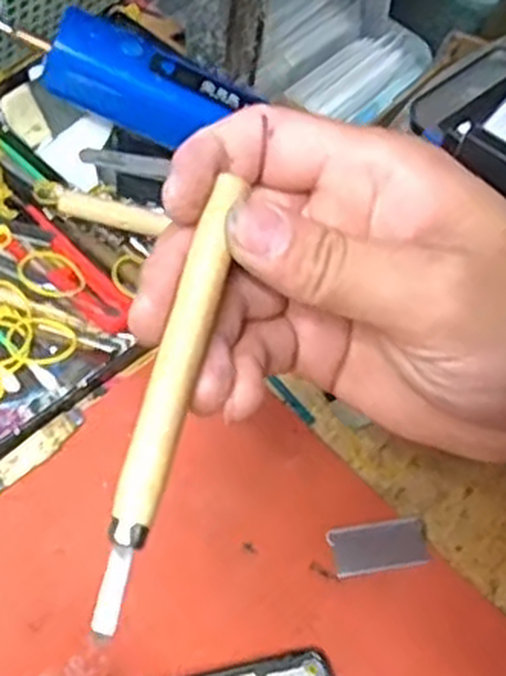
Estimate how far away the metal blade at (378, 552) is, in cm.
33.7
